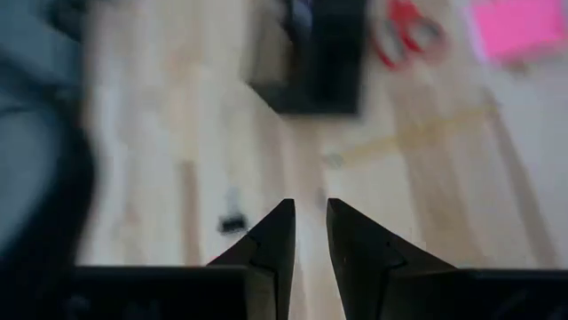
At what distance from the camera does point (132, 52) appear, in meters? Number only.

0.489

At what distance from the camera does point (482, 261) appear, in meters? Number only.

0.271

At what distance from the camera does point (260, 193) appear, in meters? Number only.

0.360

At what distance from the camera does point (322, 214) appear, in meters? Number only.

0.330

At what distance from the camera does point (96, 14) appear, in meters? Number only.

0.543

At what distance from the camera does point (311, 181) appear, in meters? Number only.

0.341

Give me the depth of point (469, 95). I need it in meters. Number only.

0.303

